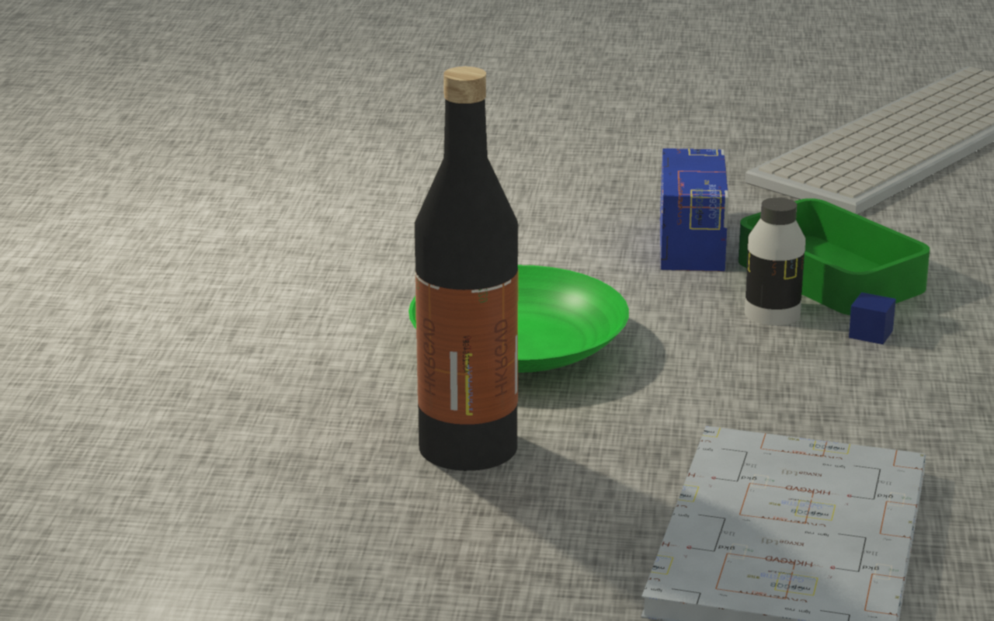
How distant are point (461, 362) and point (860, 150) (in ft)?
2.43

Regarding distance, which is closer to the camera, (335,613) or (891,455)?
(335,613)

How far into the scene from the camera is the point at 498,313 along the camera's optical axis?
4.941 feet

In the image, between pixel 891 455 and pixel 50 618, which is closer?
pixel 50 618

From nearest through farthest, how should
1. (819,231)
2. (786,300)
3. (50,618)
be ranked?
(50,618) < (786,300) < (819,231)

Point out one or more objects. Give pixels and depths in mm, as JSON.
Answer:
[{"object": "tray", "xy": [852, 254], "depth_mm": 1908}, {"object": "box", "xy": [693, 209], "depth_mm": 1855}]

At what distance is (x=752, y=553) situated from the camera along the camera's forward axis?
4.650 feet

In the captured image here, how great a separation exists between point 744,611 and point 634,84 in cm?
108.7

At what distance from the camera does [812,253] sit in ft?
6.26

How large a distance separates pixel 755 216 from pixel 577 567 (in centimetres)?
56.3

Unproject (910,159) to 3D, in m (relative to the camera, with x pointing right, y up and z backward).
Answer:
(0.417, 0.152, -2.085)

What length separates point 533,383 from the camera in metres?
1.68

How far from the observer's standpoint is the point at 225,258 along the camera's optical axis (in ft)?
6.26

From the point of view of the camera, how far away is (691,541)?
1.43 metres

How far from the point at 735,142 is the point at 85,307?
732 mm

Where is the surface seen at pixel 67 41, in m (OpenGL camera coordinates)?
(-0.516, 0.324, -2.488)

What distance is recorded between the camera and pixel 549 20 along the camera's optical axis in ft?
8.40

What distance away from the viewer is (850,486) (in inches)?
59.04
